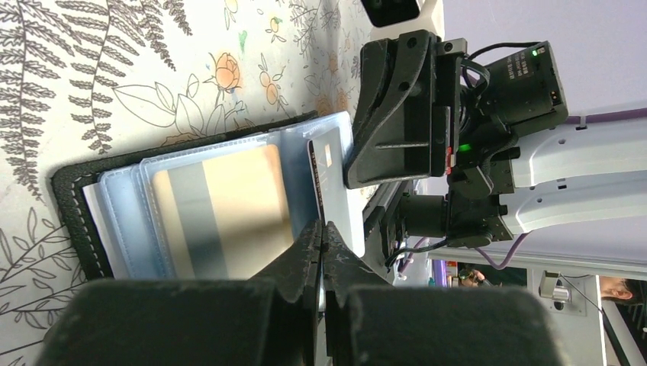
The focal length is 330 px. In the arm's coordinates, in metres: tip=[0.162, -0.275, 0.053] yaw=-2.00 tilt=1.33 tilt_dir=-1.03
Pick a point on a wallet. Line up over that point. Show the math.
Wallet: at (77, 175)
Spot straight below the gripper: (239, 224)
Offset right in the image ≈ -0.079 m
Offset up in the image ≈ 0.019 m
Image right, in the arm's axes = (cos(yaw), sin(yaw)) = (cos(-2.00), sin(-2.00)) = (-0.416, -0.909)
Image up, in the arm's axes = (-sin(yaw), cos(yaw)) = (0.909, -0.416)
Move = offset right × image right + offset up × image up = -0.079 × (-0.416, -0.909) + 0.019 × (0.909, -0.416) = (0.050, 0.064) m
Goal = tip + move = (0.162, -0.275) + (0.050, 0.064) = (0.212, -0.211) m
Distance to move = √(0.050² + 0.064²) = 0.081 m
Lined up before the move (within 0.02 m)? 0.081 ≥ 0.02, so no
